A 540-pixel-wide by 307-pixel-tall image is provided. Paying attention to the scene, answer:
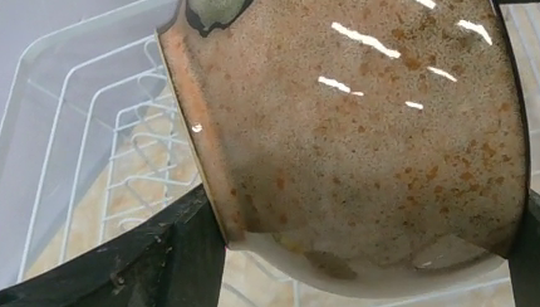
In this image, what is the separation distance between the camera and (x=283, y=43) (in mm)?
105

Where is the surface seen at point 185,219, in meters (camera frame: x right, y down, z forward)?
(-0.017, 0.014, 0.118)

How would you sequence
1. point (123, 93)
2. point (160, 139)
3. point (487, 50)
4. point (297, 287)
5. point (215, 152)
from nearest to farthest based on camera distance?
1. point (487, 50)
2. point (215, 152)
3. point (297, 287)
4. point (160, 139)
5. point (123, 93)

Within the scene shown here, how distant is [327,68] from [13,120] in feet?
1.51

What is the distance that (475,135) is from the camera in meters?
0.10

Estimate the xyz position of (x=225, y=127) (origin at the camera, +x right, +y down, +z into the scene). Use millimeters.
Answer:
(-9, -5, 113)

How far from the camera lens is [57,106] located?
20.83 inches

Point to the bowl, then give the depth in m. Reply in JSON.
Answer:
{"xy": [364, 93], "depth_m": 0.101}

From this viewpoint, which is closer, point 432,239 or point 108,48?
point 432,239

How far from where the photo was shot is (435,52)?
97mm

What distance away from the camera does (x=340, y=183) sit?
107 millimetres

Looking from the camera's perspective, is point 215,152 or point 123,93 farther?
point 123,93

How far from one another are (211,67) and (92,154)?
466mm

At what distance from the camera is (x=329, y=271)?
12.0 cm

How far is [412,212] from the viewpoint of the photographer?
0.11m

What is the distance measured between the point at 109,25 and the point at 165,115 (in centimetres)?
9.8

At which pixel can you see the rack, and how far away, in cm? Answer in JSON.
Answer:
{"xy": [78, 106], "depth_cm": 54.3}

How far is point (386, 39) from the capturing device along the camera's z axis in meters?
0.10
